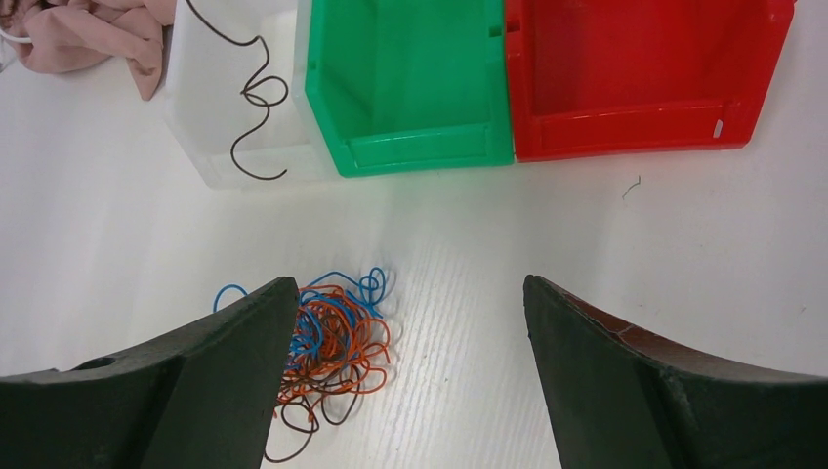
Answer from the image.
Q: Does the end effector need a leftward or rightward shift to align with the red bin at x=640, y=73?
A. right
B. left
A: A
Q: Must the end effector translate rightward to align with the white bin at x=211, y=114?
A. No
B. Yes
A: A
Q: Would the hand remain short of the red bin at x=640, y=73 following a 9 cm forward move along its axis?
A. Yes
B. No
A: A
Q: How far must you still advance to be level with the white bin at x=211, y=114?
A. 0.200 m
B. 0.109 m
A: A
